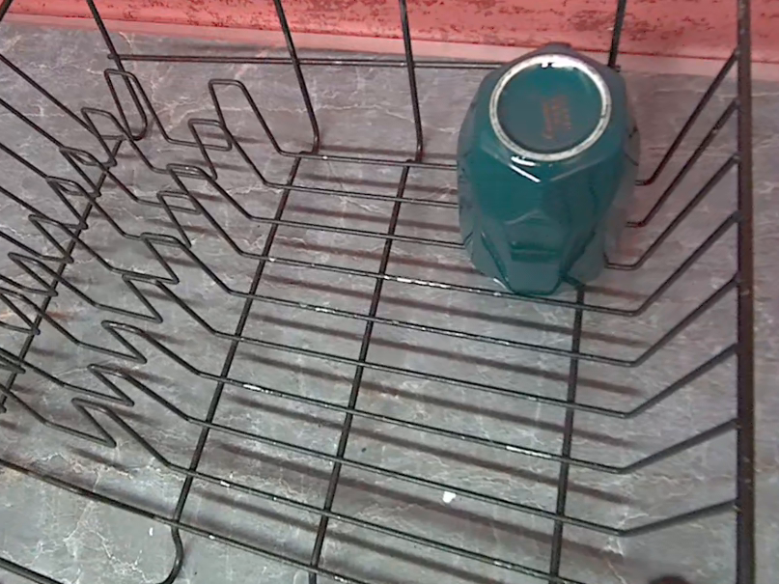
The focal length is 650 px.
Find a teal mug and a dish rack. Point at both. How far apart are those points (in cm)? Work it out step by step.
Teal mug: at (547, 131), depth ~ 26.5 cm
Dish rack: at (167, 384), depth ~ 41.4 cm
Offset across the image ~ 22.6 cm
Depth offset = 41.4 - 26.5 = 14.9 cm
Distance = sqrt(offset across the image**2 + depth offset**2) = sqrt(22.6**2 + 14.9**2) = 27.1 cm
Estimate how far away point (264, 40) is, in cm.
53.7
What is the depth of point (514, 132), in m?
0.27
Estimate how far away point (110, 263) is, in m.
0.47
